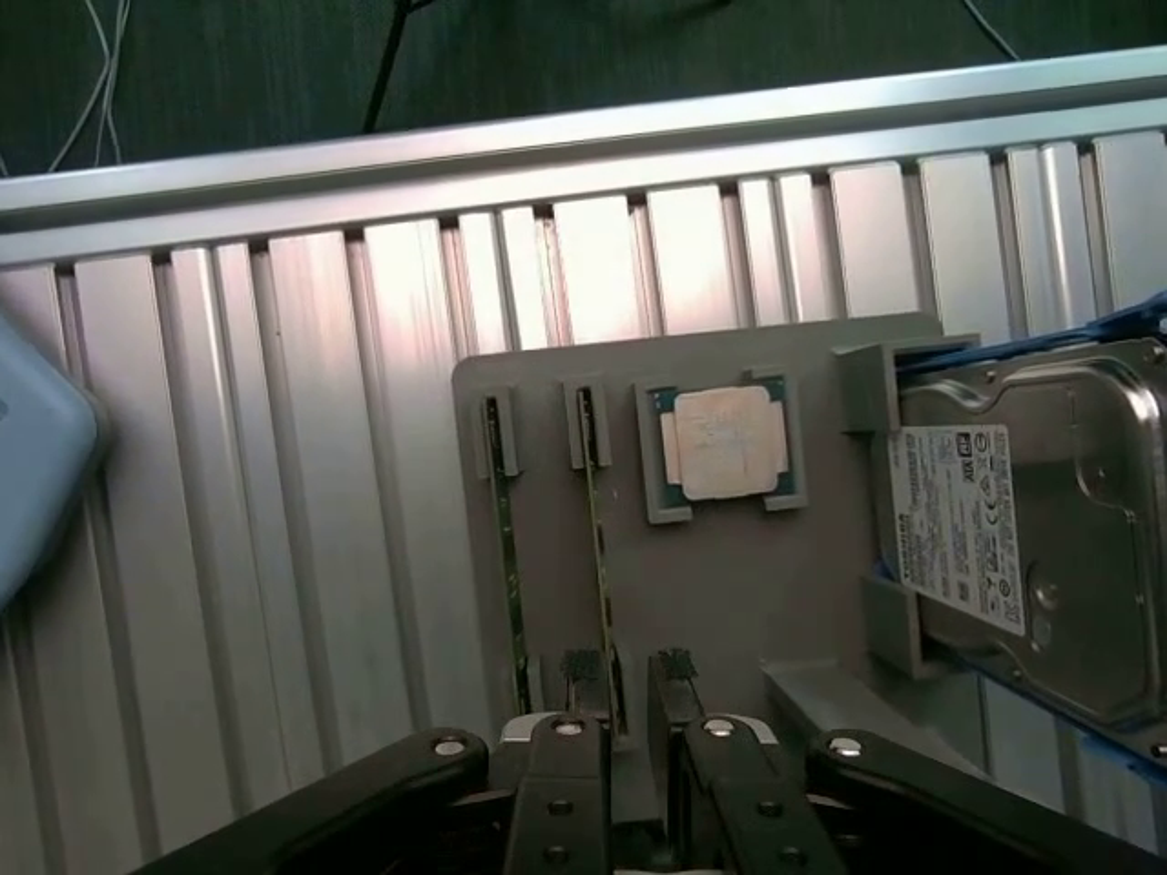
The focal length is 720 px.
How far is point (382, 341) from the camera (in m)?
0.30
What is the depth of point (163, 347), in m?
0.30
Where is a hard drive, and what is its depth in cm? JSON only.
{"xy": [1023, 502], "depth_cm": 19.9}
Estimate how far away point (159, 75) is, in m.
1.13
